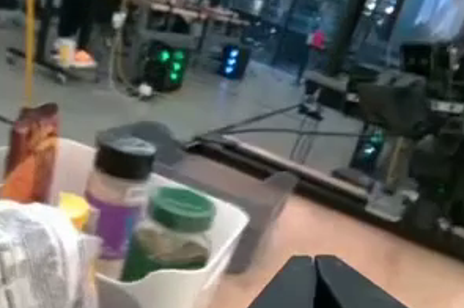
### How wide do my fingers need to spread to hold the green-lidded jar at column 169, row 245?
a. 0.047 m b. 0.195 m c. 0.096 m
a.

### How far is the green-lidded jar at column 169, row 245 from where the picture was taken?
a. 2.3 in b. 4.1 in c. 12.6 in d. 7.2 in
c.

